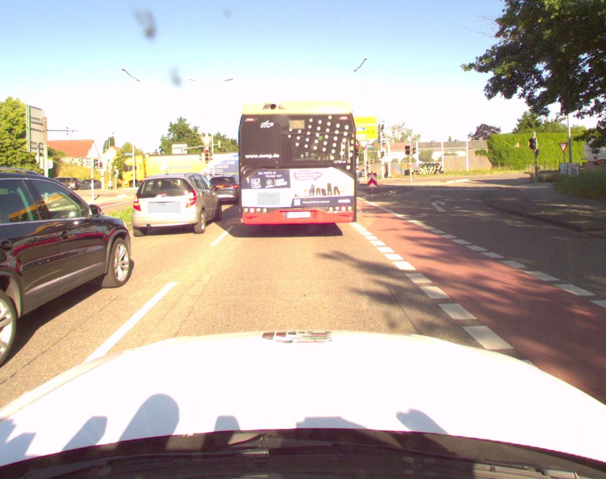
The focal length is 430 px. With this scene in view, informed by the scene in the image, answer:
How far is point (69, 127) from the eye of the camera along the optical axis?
3586 cm

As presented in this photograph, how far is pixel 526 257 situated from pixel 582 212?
615 cm

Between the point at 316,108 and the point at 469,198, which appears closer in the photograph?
the point at 316,108

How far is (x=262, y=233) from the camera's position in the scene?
10286 mm

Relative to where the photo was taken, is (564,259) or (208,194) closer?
(564,259)

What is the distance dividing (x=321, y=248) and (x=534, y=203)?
35.0ft

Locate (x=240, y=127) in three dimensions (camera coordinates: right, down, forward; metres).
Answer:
(-1.35, -2.36, 8.89)

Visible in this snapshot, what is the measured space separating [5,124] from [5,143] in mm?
2563

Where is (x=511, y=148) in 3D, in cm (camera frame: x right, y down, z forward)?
(3104, -1352, 6340)

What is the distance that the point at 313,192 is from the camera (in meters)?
9.15

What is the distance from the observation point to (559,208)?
44.3ft

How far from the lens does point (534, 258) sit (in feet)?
24.4

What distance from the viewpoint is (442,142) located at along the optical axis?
6396 cm

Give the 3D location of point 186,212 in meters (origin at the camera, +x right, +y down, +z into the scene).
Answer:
(-2.87, -0.66, 10.42)

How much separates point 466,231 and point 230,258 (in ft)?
19.1

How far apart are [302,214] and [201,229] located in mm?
2998

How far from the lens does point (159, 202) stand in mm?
10398

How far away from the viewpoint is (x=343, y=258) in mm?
7522

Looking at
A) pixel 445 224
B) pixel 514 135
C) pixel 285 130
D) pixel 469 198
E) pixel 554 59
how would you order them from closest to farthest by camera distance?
pixel 285 130 → pixel 445 224 → pixel 554 59 → pixel 469 198 → pixel 514 135

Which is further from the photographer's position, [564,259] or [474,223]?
[474,223]

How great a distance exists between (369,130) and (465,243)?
22601 mm

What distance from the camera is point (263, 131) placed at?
8.92m

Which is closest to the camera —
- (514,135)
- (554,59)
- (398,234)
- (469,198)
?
(398,234)
